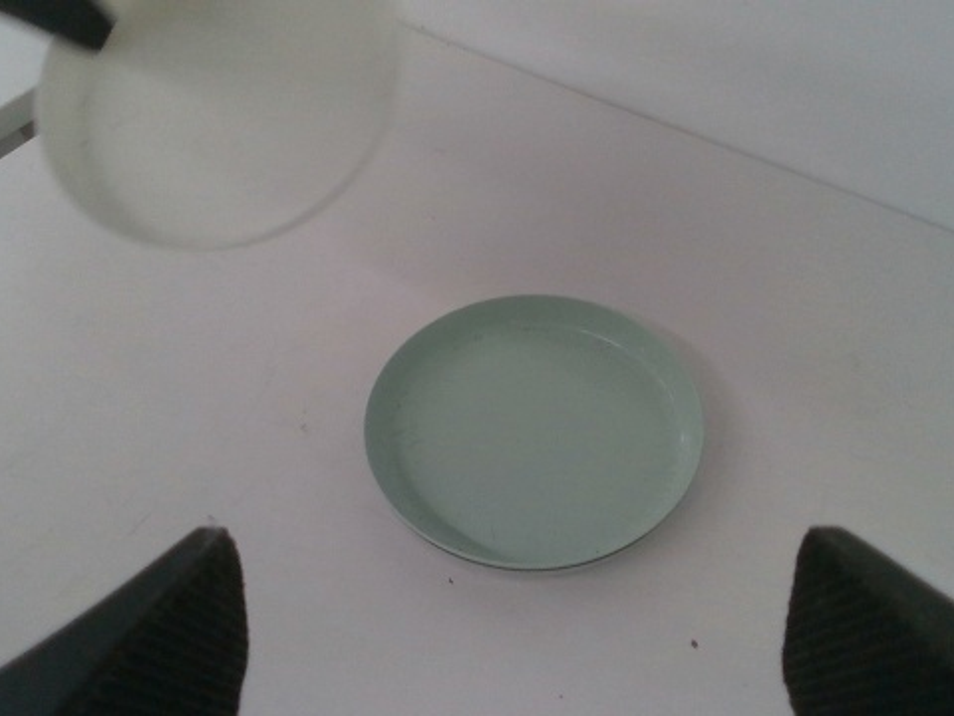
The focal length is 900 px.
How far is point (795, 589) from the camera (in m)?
0.12
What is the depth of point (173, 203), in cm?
45.4
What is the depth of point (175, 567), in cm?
10.1
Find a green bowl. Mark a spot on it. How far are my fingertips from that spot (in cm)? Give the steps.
Where the fingertips would meet: at (519, 595), depth ≈ 11.9 cm
Green bowl: at (533, 432), depth ≈ 51.5 cm
Ahead = object depth - fingertip depth = 51.5 - 11.9 = 39.6 cm
Right of the fingertips ≈ 3.0 cm
Down from the fingertips ≈ 1.2 cm
Distance = √(ahead² + right² + down²) = √(39.6² + 3.0² + 1.2²) = 39.7 cm
